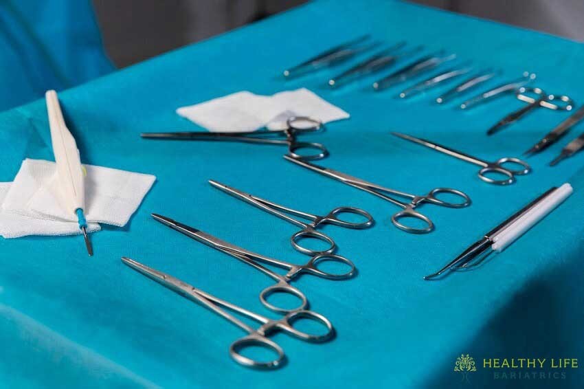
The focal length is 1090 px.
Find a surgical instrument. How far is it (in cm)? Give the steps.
Pixel: (251, 333)
Opposite edges: (121, 259), (328, 339)
Span in pixels = √((328 − 121)² + (339 − 259)²) = 222 px
Actual span ≈ 13.8 cm
Depth = focal length × actual span ÷ span in pixels = 1090 × 13.8 ÷ 222 = 67.8 cm
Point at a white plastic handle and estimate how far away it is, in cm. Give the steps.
Pixel: (531, 218)
Opposite edges: (492, 249), (571, 185)
Span in pixels = √((571 − 492)² + (249 − 185)²) = 102 px
Actual span ≈ 7.2 cm
Depth = focal length × actual span ÷ span in pixels = 1090 × 7.2 ÷ 102 = 76.9 cm
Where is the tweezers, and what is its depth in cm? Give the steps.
Pixel: (372, 64)
Opposite edges: (328, 84), (420, 45)
Span in pixels = √((420 − 328)² + (84 − 45)²) = 100 px
Actual span ≈ 9.8 cm
Depth = focal length × actual span ÷ span in pixels = 1090 × 9.8 ÷ 100 = 106.8 cm
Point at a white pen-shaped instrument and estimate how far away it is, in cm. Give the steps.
Pixel: (68, 165)
Opposite edges: (50, 91), (90, 254)
Span in pixels = √((90 − 50)² + (254 − 91)²) = 168 px
Actual span ≈ 12.5 cm
Depth = focal length × actual span ÷ span in pixels = 1090 × 12.5 ÷ 168 = 81.1 cm
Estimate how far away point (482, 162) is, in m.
0.883
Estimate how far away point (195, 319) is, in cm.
69.3
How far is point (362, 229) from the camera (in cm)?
79.0
